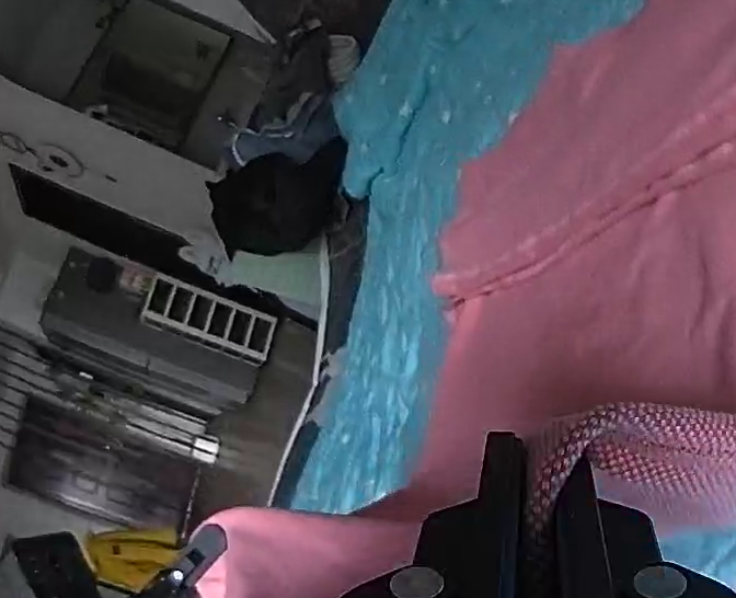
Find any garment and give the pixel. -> (x=688, y=221)
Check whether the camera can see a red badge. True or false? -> false
